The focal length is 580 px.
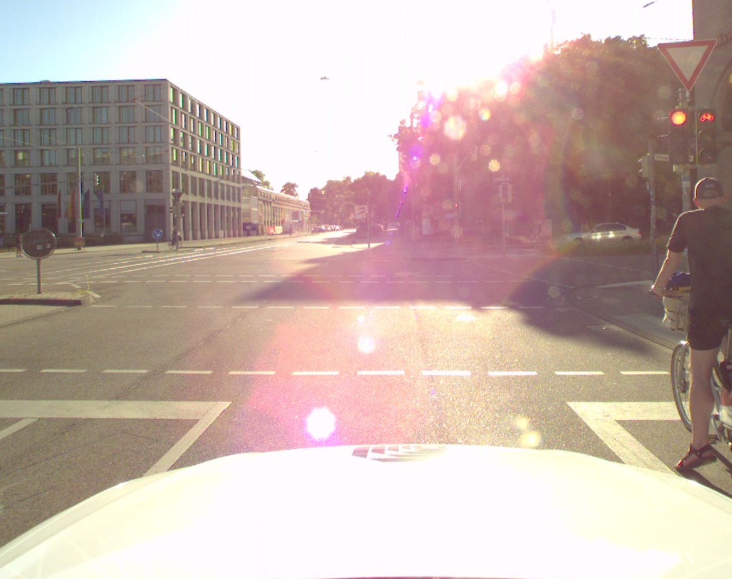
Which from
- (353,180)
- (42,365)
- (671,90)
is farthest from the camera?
(353,180)

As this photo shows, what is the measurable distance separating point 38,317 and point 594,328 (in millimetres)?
9306

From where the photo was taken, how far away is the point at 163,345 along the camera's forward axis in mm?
7968

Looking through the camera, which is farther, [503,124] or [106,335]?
[503,124]

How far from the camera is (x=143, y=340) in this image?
27.0 feet

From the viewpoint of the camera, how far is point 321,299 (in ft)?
42.0

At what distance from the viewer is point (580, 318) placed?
9818mm

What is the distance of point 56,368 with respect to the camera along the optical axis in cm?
679

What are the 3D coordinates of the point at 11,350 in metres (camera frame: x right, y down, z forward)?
(-4.56, 0.75, 7.87)

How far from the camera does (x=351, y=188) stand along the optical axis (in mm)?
75471

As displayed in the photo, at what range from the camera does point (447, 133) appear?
49311 mm

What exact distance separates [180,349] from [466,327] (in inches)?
166

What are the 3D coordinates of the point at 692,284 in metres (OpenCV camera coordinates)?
(2.06, -0.03, 3.61)

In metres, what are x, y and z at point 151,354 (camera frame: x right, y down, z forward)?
(-2.62, 0.76, 7.40)

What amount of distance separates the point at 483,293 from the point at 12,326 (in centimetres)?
915

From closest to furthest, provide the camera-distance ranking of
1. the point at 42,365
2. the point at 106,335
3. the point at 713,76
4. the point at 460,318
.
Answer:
the point at 42,365 < the point at 106,335 < the point at 460,318 < the point at 713,76

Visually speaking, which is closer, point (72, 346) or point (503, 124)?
point (72, 346)

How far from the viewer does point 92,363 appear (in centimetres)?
707

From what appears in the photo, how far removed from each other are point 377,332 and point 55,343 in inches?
174

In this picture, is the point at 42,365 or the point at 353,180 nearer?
the point at 42,365

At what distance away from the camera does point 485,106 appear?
144 feet

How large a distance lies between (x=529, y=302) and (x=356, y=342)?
5.15 metres

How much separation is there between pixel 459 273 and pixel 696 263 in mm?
14819
